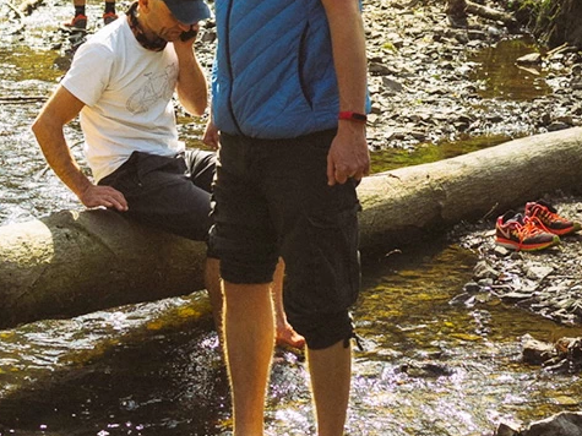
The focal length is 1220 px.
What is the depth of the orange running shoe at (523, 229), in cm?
623.4
